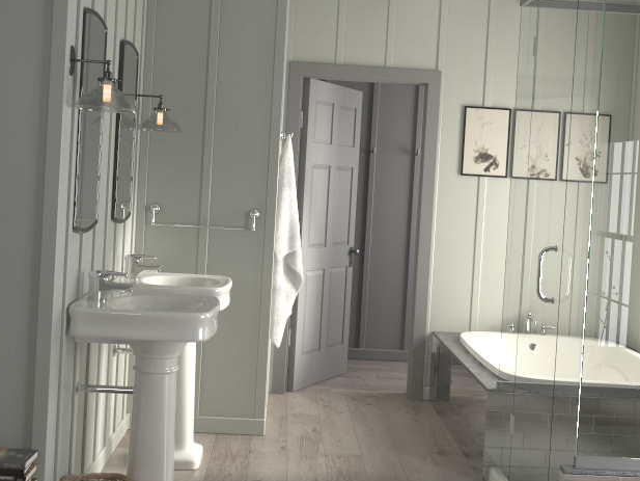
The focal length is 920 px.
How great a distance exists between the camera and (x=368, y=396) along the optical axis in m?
6.20

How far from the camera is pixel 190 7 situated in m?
4.96

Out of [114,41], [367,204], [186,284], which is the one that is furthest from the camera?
[367,204]

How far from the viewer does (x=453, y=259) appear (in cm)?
613

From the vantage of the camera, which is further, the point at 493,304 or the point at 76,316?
the point at 493,304

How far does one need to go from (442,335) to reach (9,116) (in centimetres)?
355

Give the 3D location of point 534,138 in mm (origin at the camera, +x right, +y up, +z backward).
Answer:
(948, 449, -4025)

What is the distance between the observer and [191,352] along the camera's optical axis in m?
4.50

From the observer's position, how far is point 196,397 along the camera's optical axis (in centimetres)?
509

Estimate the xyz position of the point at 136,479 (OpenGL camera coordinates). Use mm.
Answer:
(-728, -943, -3677)

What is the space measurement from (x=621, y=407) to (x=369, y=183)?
4.28 metres

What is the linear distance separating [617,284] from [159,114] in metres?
2.50

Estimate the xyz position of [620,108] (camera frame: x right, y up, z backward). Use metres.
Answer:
(1.06, 0.47, -3.21)

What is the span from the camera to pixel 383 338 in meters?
7.48

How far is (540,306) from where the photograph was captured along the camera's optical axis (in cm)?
381

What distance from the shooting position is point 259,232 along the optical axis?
5.05 m

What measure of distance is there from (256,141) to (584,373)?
240 cm

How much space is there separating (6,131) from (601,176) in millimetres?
2106

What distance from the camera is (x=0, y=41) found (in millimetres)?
3212

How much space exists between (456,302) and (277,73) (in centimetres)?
211

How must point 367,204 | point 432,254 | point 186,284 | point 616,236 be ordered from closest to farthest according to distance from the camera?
point 616,236
point 186,284
point 432,254
point 367,204

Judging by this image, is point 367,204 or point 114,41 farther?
point 367,204
